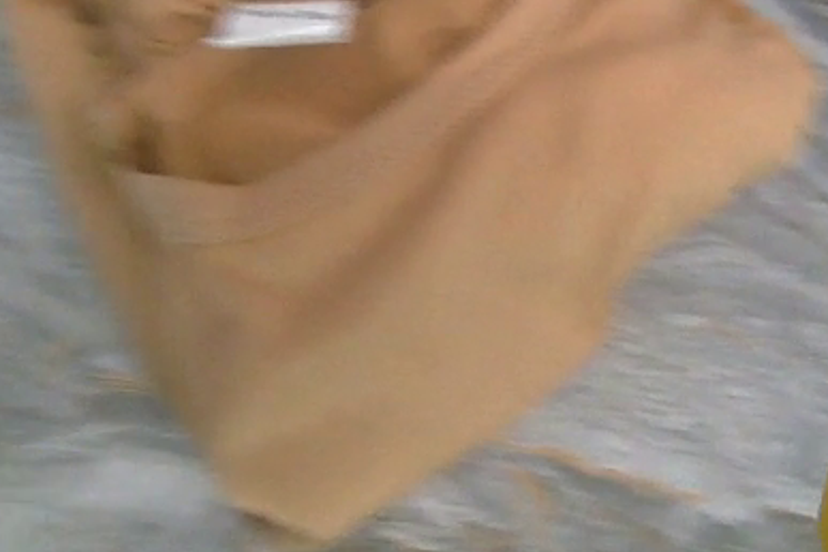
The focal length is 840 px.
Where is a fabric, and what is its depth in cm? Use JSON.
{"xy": [364, 242], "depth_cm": 17.2}
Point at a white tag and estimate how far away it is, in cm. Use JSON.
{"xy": [251, 24], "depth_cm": 18.0}
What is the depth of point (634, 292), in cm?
24.7
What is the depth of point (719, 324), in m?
0.249
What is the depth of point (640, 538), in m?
0.219
